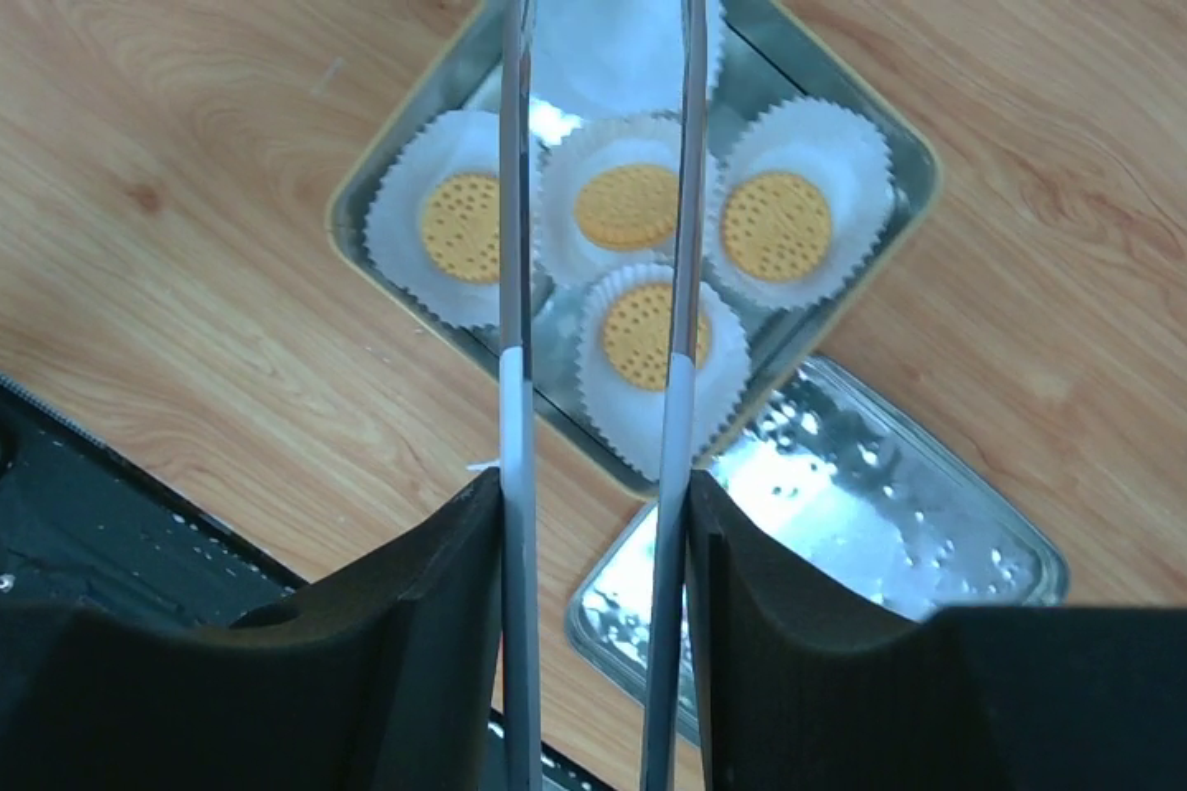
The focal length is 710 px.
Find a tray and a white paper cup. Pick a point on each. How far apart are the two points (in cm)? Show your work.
Tray: at (780, 66), depth: about 30.8 cm
White paper cup: at (810, 139), depth: about 30.0 cm
Difference across the image: about 3.6 cm
Depth difference = 30.8 - 30.0 = 0.8 cm
Straight-line distance = sqrt(difference across the image^2 + depth difference^2) = sqrt(3.6^2 + 0.8^2) = 3.7 cm
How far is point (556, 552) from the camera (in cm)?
35.2
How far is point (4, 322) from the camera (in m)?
0.343
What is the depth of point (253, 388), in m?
0.344
